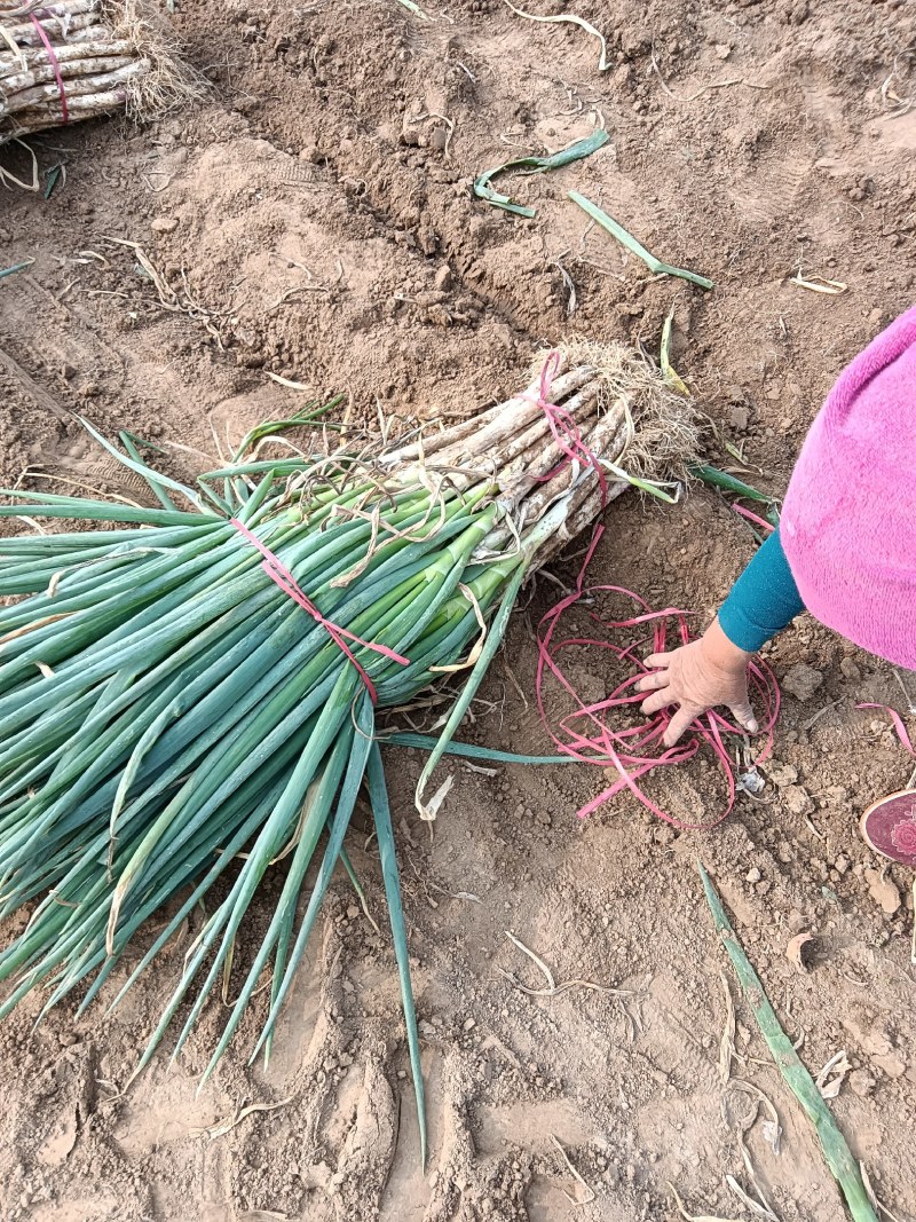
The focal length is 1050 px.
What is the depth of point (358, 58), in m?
1.29
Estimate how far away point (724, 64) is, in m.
1.30
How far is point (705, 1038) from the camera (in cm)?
82.6
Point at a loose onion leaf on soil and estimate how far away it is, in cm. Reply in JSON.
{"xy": [636, 243], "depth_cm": 116.6}
